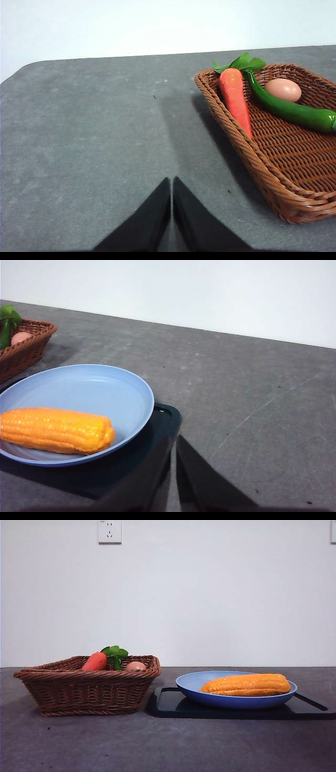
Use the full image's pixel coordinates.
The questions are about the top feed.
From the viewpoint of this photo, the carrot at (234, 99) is 348mm away.
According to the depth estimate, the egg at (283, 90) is 389mm from the camera.
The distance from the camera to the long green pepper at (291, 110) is 352mm.
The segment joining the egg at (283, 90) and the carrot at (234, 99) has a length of 100mm.
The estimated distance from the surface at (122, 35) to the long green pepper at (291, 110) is 508mm.
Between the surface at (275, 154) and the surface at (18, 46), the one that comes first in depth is the surface at (275, 154).
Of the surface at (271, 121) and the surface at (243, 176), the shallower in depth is the surface at (243, 176).
